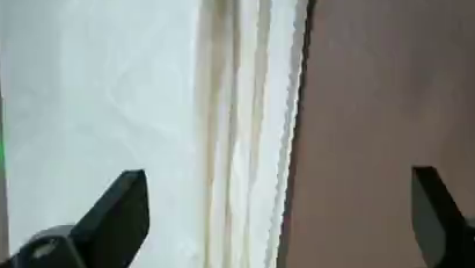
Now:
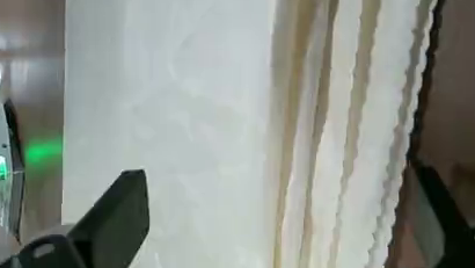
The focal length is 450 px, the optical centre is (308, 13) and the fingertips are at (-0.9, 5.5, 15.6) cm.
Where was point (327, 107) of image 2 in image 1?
[236, 131]
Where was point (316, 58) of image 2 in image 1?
[227, 98]
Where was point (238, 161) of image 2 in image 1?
[173, 169]
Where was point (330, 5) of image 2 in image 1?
[234, 62]
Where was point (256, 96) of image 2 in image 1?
[184, 123]
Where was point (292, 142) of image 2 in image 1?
[213, 156]
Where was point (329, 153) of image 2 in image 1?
[239, 165]
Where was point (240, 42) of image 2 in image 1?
[168, 81]
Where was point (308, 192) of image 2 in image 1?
[227, 191]
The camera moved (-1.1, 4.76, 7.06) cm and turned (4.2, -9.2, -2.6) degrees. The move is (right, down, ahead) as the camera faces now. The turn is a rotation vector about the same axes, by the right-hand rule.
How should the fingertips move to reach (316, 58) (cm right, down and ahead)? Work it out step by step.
Match in image 1: (227, 98)
Lens distortion: small
Without the rotation = (227, 98) rotated by (-4.2, 9.2, 2.6) degrees = (295, 129)
Disparity in y = 129 - 58 = 71 px
Pixels from centre = 129 - 13 = 116 px
Depth = (focal length * move down - pixels from centre * move ahead) / disparity = (450 * 4.76 - 116 * 7.06) / 71 = (2142 - 818.96) / 71 = 1323.04 / 71 = 18.6 cm
Right of the camera = (x - centre x) * depth / focal length = (316 - 308) * 18.6 / 450 = 0.3 cm
Down from the camera = (y - centre y) * depth / focal length = (58 - 13) * 18.6 / 450 = 1.9 cm
From the fingertips = (right, down, depth) - fingertips = (0.3, 1.9, 18.6) - (-0.9, 5.5, 15.6) = (1.2, -3.6, 3.0) cm
If I closed now, would that point be between the fingertips? no
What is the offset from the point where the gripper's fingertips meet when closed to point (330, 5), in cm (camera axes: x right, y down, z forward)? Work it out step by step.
Match in image 1: (234, 62)
Lens distortion: small
Without the rotation = (234, 62) rotated by (-4.2, 9.2, 2.6) degrees = (304, 93)
Disparity in y = 93 - 5 = 88 px
Pixels from centre = 93 - 13 = 80 px
Depth = (focal length * move down - pixels from centre * move ahead) / disparity = (450 * 4.76 - 80 * 7.06) / 88 = (2142 - 564.8) / 88 = 1577.2 / 88 = 17.9 cm
Right of the camera = (x - centre x) * depth / focal length = (330 - 308) * 17.9 / 450 = 0.9 cm
Down from the camera = (y - centre y) * depth / focal length = (5 - 13) * 17.9 / 450 = -0.3 cm
From the fingertips = (right, down, depth) - fingertips = (0.9, -0.3, 17.9) - (-0.9, 5.5, 15.6) = (1.8, -5.8, 2.3) cm
If I closed now, would that point be between the fingertips? no
